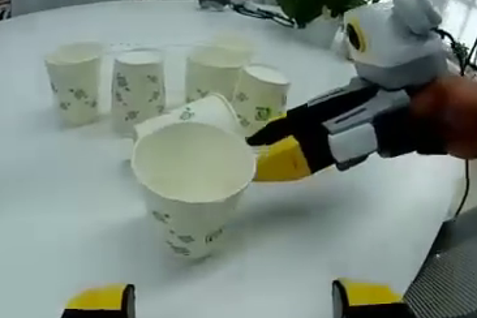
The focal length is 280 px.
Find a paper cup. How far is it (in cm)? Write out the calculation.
Position in the image: (193, 170)
Opposite edges: (160, 228), (212, 125)
Size in the image = sqrt((212 - 160)**2 + (228 - 125)**2) = 115 px
Actual size ~ 7.8 cm
Distance = focal length * actual size / size in the image = 280 * 7.8 / 115 = 19.0 cm
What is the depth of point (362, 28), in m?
0.171
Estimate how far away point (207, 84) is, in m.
0.295
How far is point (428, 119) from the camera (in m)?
0.169
